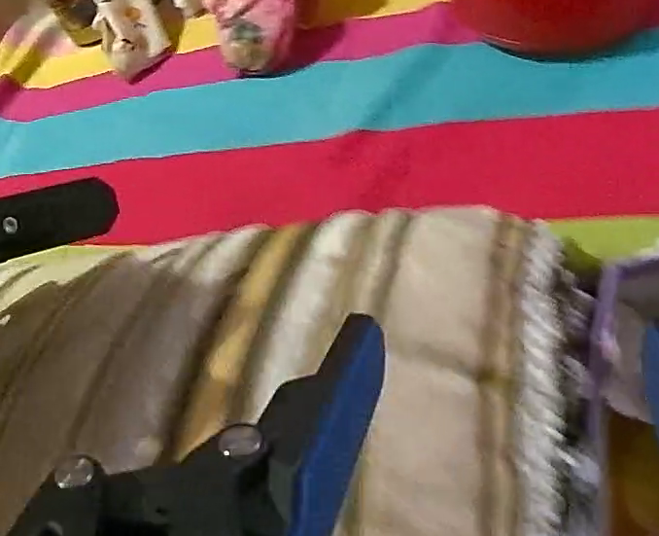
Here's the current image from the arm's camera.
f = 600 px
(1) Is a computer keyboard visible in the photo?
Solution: No, a computer keyboard is not visible in the photo.
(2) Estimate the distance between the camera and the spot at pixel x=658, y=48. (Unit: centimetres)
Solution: 26.8 cm
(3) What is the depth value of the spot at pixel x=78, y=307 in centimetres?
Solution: 21.3 cm
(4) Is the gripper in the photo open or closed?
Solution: The gripper is open.
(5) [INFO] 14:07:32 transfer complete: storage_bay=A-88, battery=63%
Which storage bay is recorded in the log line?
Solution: The storage bay recorded in the log line is A-88.
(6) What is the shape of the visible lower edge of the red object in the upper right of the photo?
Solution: The visible lower edge of the red object is curved.
